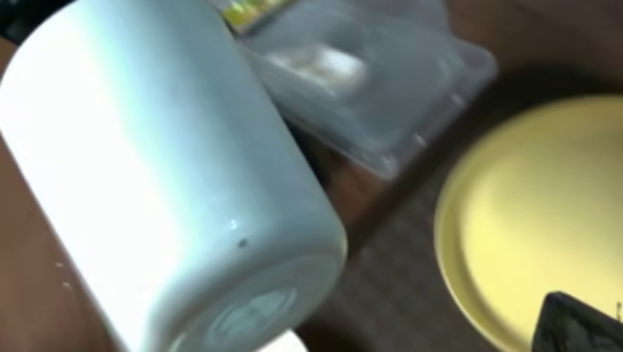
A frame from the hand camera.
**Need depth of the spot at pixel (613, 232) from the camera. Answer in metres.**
0.364 m

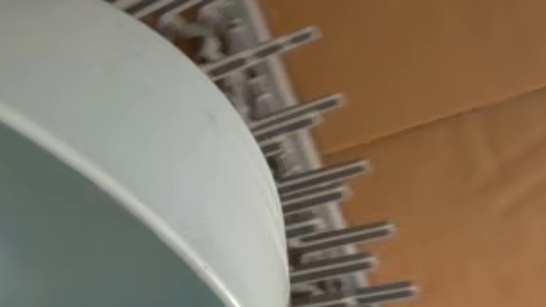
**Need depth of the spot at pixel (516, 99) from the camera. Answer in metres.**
0.513 m

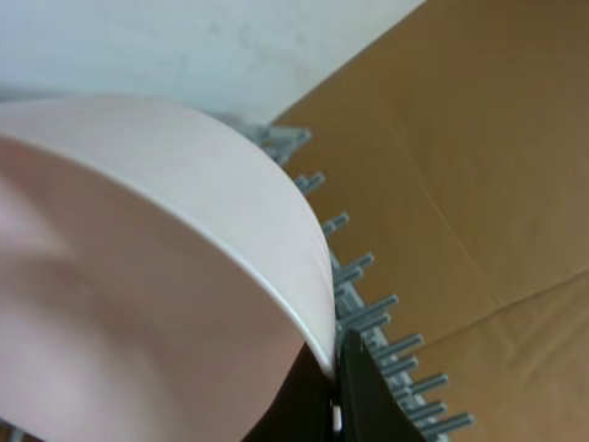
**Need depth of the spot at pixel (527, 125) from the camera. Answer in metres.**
0.471 m

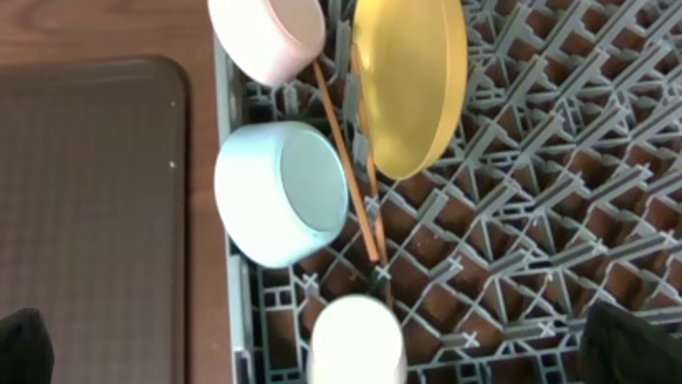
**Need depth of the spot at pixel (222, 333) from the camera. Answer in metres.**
0.464 m

